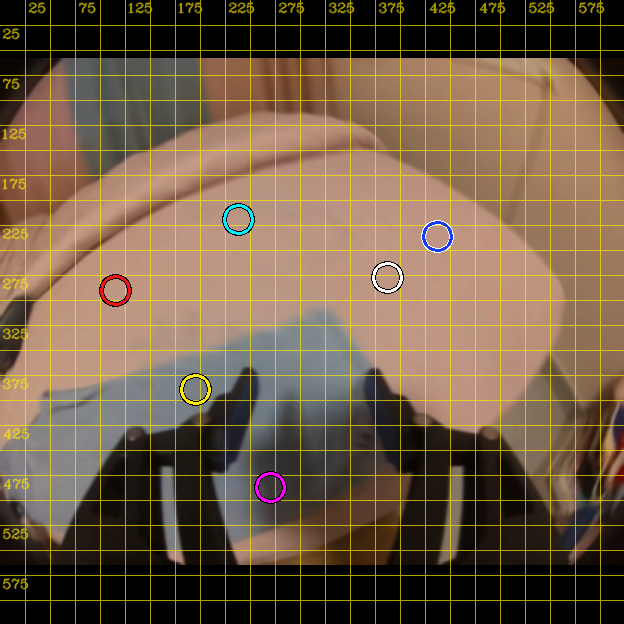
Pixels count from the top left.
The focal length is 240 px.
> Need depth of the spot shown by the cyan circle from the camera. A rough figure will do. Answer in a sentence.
The z-distance from the camera to the spot shown by the cyan circle is 0.36 m.
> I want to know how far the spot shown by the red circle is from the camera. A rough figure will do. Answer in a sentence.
The spot shown by the red circle is at a depth of 0.30 m.
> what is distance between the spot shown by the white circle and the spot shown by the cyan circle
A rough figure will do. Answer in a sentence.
The spot shown by the white circle and the spot shown by the cyan circle sit about 0.26 m from each other.
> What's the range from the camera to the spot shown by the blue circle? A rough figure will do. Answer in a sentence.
The distance between the lens and the spot shown by the blue circle is 0.30 m.
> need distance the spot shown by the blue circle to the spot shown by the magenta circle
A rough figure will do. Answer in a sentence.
The actual distance between the spot shown by the blue circle and the spot shown by the magenta circle is close to 0.36 m.
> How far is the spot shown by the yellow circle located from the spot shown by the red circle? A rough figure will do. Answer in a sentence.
The spot shown by the yellow circle and the spot shown by the red circle are 0.28 m apart.
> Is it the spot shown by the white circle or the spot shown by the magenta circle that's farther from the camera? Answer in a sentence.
Of the spot shown by the white circle and the spot shown by the magenta circle, the one farther from the camera is the spot shown by the white circle.
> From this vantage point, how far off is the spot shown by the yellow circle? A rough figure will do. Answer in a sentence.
The spot shown by the yellow circle sits 0.19 m from the camera.
